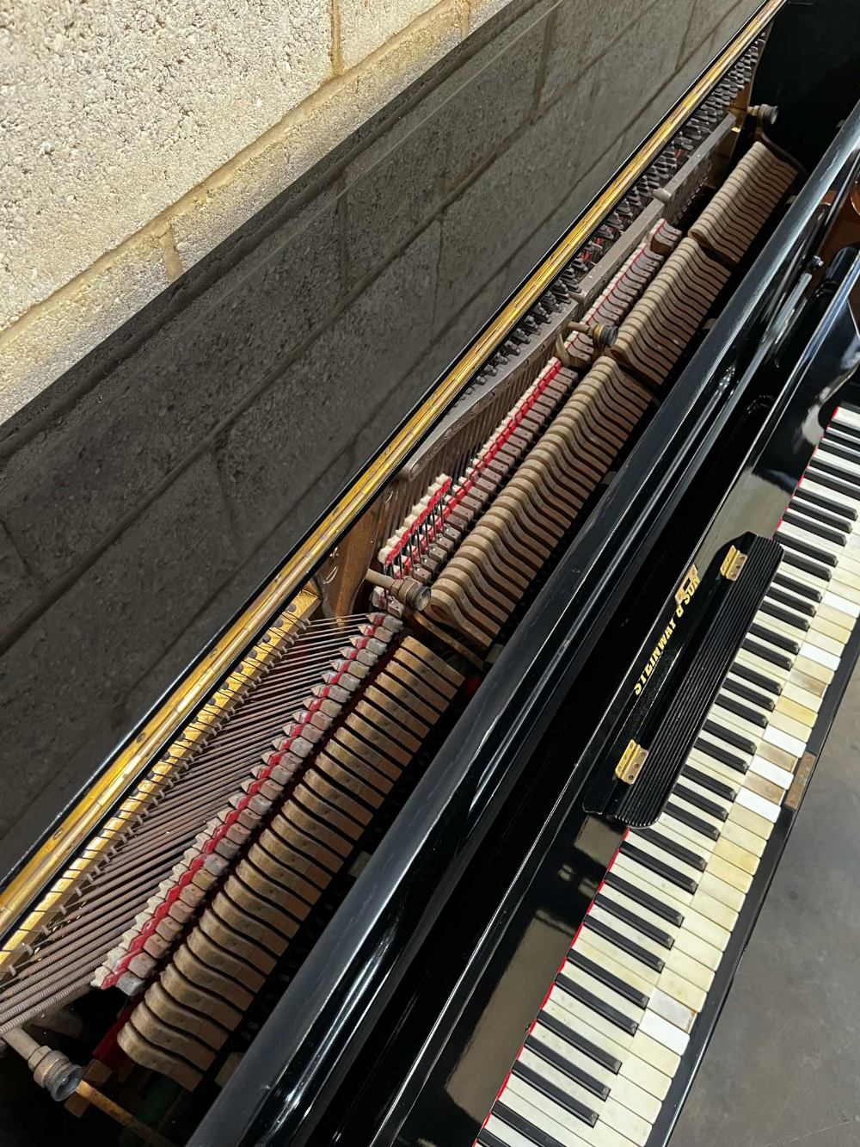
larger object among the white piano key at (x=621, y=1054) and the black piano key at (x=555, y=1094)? That would be the white piano key.
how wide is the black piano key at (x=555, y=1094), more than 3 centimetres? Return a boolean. false
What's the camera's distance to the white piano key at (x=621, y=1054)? About 98.8 centimetres.
